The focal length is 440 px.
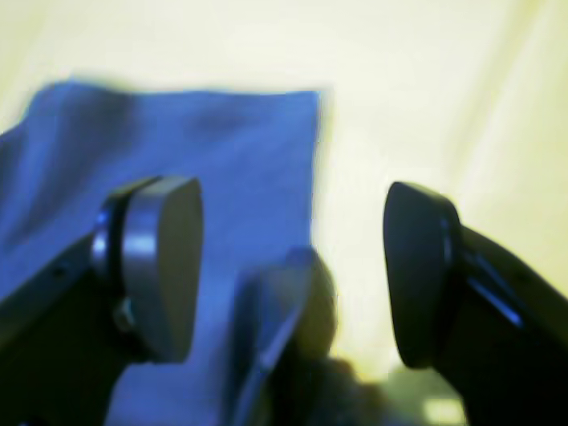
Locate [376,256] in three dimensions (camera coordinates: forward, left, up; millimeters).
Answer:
(211, -45, -21)

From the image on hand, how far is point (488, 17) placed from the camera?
0.23m

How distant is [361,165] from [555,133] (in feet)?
0.31

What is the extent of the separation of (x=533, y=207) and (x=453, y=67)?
0.08m

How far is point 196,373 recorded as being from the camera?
0.21 metres

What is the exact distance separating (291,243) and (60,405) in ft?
0.50

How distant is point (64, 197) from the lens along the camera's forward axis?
0.755ft

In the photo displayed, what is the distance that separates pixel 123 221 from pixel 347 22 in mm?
195

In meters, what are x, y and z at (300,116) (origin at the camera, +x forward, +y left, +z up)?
(0.228, -0.009, 0.049)

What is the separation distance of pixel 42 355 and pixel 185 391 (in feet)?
0.50

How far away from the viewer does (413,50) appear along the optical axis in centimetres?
23.0

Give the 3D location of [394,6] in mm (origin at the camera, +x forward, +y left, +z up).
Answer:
(235, -58, 109)

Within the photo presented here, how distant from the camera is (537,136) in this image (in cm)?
21.5

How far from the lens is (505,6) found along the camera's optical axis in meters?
0.23

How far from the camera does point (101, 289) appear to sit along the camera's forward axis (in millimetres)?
80

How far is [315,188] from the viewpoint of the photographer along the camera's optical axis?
220 mm

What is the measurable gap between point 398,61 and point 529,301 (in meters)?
0.19

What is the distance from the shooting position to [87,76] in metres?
0.24
